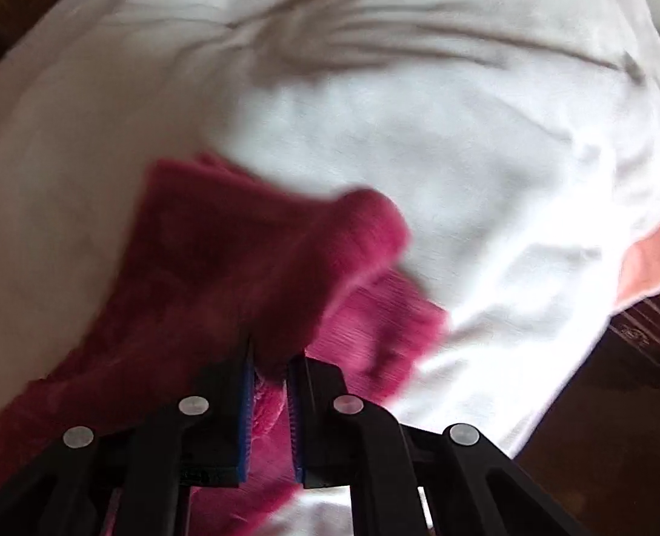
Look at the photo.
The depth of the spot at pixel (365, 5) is 11 in.
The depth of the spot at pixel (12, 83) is 30 in.
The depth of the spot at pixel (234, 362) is 4 in.
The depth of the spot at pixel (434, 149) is 9 in.
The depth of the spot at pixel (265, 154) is 10 in.
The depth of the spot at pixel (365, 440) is 3 in.
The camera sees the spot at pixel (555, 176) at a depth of 9 in.
